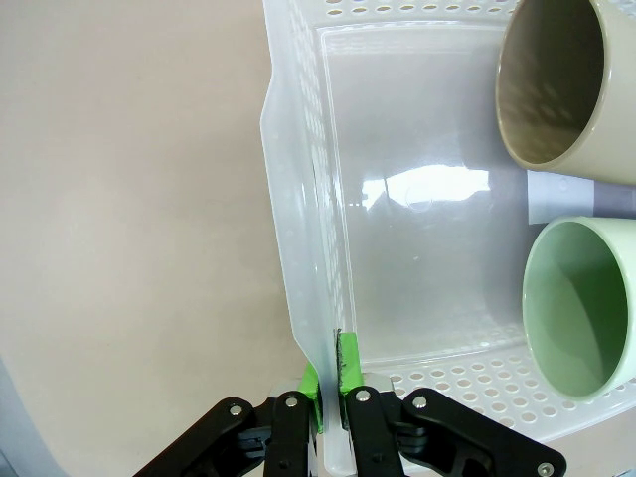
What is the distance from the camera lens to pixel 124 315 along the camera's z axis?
0.763 feet

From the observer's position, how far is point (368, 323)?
208 mm

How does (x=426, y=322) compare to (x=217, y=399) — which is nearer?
(x=426, y=322)

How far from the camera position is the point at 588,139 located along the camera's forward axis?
0.308ft

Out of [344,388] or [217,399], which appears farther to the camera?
[217,399]

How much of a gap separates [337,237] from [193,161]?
0.095 metres

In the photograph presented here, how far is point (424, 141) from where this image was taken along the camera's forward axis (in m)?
0.181

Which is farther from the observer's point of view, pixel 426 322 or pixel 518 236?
pixel 426 322

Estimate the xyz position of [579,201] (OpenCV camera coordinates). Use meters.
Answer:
(0.155, -0.025, 0.173)

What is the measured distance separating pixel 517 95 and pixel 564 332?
0.426 ft

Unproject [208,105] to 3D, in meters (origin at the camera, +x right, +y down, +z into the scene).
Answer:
(-0.063, -0.079, 0.190)

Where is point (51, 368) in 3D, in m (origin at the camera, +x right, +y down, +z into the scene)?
(-0.257, 0.120, 0.265)

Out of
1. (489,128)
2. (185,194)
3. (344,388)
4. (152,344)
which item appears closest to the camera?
(344,388)

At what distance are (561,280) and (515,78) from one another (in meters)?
0.113

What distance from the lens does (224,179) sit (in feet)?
0.654

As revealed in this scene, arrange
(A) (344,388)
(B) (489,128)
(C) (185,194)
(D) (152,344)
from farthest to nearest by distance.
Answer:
(D) (152,344), (C) (185,194), (B) (489,128), (A) (344,388)

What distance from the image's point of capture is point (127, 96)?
7.64 inches

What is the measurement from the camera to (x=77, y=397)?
268mm

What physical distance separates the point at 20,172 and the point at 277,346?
250 mm

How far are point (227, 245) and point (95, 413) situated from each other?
0.758ft

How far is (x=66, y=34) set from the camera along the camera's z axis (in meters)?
0.187

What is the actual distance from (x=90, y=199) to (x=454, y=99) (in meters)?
0.238

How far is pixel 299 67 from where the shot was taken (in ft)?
0.399
